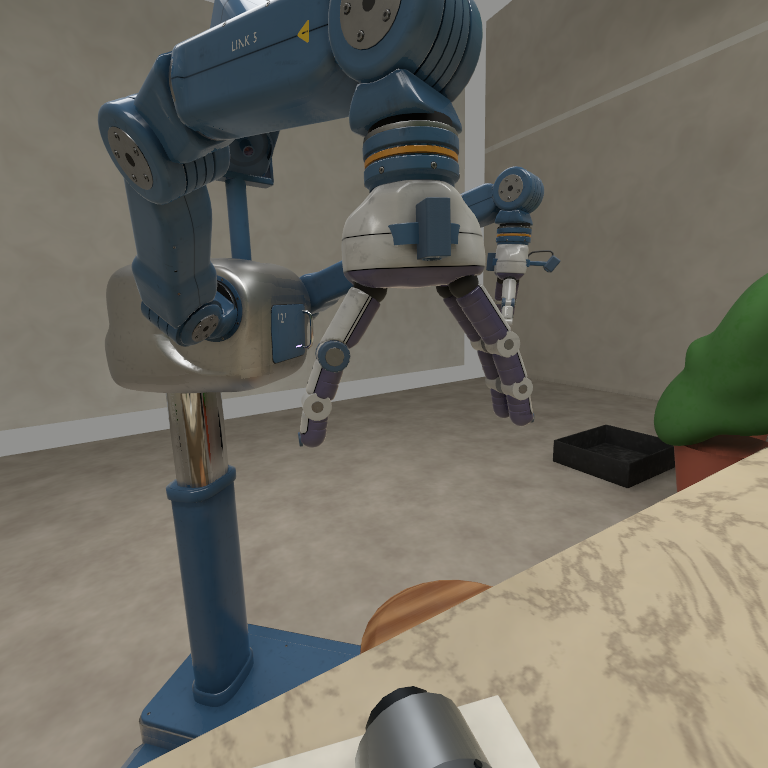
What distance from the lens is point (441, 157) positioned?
0.781 feet

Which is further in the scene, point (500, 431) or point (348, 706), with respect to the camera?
point (500, 431)

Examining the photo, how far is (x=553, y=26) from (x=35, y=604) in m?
7.844

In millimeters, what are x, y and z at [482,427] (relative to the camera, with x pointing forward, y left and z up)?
(4251, -1004, -444)

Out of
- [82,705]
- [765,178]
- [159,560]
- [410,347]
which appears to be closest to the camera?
[82,705]

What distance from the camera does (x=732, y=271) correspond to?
4259mm

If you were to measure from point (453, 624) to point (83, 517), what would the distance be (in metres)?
3.002

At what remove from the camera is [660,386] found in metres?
4.997

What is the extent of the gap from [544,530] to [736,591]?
1878mm

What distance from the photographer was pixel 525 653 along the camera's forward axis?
0.510 m

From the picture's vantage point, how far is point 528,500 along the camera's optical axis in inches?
106.65

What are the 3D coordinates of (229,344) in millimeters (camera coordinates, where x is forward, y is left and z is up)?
(803, 298, 76)

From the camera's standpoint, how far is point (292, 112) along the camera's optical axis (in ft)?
1.008

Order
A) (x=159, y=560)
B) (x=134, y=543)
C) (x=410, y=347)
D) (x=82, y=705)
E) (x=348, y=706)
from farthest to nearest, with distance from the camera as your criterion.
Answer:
(x=410, y=347) > (x=134, y=543) > (x=159, y=560) > (x=82, y=705) > (x=348, y=706)

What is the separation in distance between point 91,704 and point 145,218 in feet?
5.671

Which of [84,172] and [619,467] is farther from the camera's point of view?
[84,172]

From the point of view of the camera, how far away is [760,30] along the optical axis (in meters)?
3.848

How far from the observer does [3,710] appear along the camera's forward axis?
4.609ft

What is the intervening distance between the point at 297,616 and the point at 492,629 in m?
1.491

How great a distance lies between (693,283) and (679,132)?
1.625m

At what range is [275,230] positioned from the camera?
5.974 m

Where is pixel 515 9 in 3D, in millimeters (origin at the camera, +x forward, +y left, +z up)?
(6016, -1898, 5404)
